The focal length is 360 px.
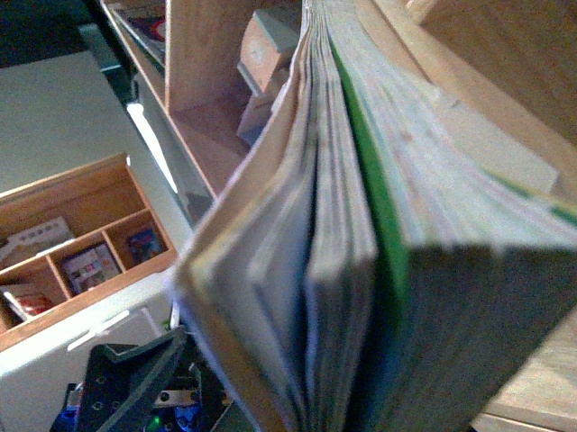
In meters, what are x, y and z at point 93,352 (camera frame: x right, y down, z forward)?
(-0.136, 0.092, 0.248)

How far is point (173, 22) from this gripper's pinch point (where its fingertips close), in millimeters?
510

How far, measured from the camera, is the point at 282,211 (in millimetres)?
61

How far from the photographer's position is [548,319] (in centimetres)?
6.5

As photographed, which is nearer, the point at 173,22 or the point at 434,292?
the point at 434,292

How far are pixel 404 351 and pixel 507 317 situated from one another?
1.9 cm

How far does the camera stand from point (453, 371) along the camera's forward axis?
65 millimetres

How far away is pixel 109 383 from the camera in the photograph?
0.24m

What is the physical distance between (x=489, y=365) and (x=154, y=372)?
21.8cm

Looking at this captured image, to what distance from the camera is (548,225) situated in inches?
2.41

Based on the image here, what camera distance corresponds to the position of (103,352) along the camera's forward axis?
0.820ft

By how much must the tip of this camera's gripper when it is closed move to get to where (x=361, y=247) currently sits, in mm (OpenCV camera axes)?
(3, -18, -44)

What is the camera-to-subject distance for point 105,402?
0.24 metres

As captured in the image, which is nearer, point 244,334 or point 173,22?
point 244,334

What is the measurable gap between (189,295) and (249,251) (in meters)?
0.01

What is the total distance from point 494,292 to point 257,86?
51.3 cm

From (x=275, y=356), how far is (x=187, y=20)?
54.1 cm

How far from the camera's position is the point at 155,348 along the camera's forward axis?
24.8 cm

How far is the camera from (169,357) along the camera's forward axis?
0.24 m

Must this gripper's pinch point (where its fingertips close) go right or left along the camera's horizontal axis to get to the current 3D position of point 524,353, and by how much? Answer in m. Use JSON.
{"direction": "right", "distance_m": 0.037}

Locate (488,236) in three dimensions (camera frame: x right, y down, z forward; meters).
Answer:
(0.031, 0.003, 0.056)

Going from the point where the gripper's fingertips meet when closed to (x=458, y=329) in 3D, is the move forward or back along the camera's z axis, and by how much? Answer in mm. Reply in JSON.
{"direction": "back", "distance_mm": 39}

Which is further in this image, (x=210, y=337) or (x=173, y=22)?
(x=173, y=22)

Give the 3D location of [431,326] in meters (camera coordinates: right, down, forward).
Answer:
(0.024, 0.018, 0.060)
